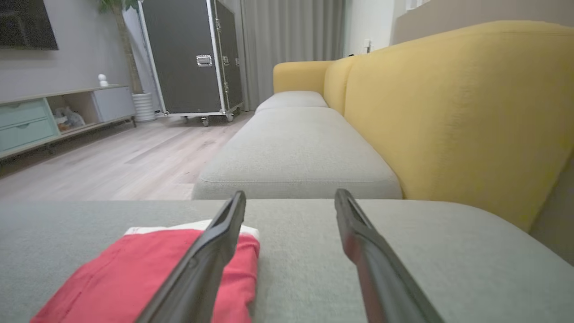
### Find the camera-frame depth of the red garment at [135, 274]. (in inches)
7.6

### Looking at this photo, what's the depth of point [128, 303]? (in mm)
167

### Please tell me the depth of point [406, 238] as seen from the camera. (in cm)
29.8

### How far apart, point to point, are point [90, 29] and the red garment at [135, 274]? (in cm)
345.7

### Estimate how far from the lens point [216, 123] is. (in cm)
270.5

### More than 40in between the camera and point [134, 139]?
Yep

